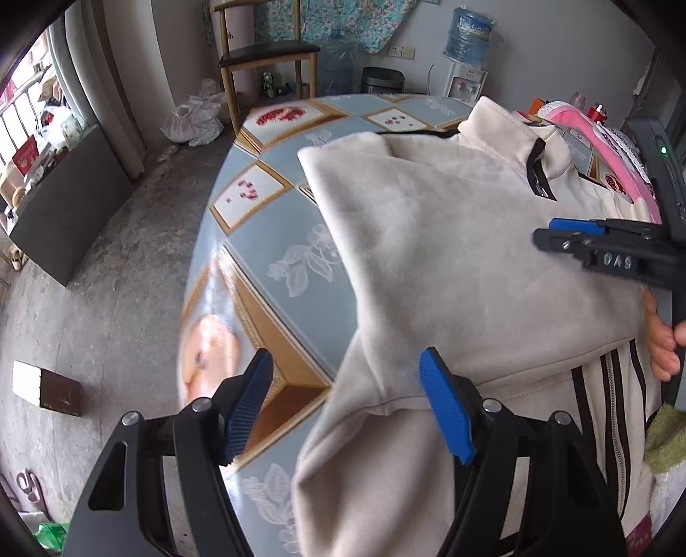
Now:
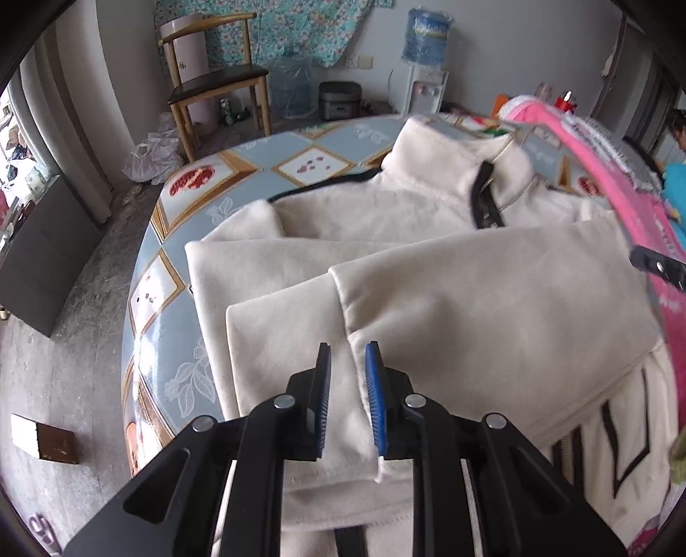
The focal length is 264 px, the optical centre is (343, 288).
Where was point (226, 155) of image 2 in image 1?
[312, 102]
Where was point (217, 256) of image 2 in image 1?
[336, 160]
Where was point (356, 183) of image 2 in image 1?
[440, 138]
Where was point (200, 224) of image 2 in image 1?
[301, 144]
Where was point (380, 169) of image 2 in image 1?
[457, 132]
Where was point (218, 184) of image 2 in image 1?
[312, 119]
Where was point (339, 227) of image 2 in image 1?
[431, 165]
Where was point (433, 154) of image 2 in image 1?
[501, 126]
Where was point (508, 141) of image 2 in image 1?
[553, 129]
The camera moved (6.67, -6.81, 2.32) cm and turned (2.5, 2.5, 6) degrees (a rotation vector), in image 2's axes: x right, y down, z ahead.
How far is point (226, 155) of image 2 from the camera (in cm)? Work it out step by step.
In image 1: (312, 102)
Lens distortion: too large to triangulate
Estimated depth ≈ 27.9 cm
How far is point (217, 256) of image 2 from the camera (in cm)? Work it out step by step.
In image 1: (336, 160)
Lens distortion: too large to triangulate
Estimated depth ≈ 17.1 cm
